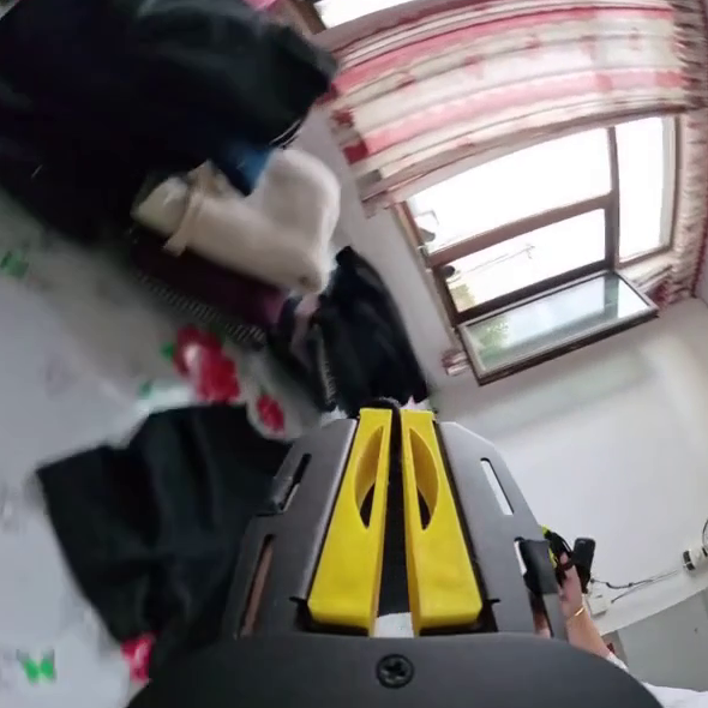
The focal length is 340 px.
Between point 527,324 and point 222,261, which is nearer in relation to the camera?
point 222,261

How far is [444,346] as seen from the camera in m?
2.087

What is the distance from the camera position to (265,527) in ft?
0.239

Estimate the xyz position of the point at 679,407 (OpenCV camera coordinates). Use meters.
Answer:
(1.865, 0.227, 1.326)

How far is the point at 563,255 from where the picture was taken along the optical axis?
1840 millimetres

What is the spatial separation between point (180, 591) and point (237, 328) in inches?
15.49

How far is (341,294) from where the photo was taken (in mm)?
588

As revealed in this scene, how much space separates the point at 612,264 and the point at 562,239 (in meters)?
0.450

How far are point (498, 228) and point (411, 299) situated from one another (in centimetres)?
65.0

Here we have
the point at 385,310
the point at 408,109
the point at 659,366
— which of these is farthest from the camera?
the point at 659,366

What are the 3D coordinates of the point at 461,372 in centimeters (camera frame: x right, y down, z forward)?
(68.7, 10.9, 208.0)

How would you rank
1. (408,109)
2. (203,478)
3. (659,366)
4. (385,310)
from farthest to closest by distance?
(659,366)
(408,109)
(385,310)
(203,478)

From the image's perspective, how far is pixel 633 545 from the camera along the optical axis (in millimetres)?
1098

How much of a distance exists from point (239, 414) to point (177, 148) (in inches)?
13.33

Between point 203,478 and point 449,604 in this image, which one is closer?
point 449,604

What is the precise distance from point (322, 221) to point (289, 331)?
0.771 ft

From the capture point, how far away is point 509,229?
173.1cm

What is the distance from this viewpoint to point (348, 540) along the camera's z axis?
0.069 m

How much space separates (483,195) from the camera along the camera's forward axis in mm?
1612

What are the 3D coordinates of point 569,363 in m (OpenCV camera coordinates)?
(1.360, 0.016, 1.855)

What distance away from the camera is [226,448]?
0.409 m

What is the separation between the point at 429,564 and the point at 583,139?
2062mm
